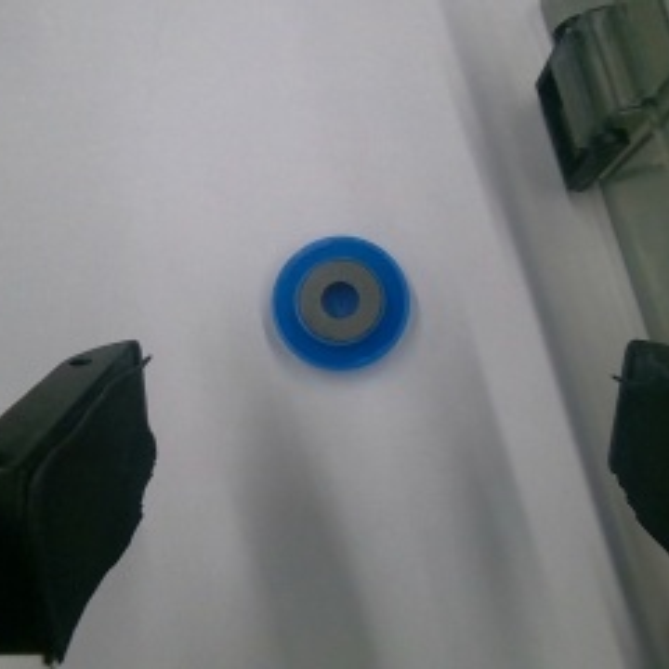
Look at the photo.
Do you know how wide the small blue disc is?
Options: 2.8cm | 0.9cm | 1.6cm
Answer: 2.8cm
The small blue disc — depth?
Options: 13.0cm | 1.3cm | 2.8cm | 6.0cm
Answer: 13.0cm
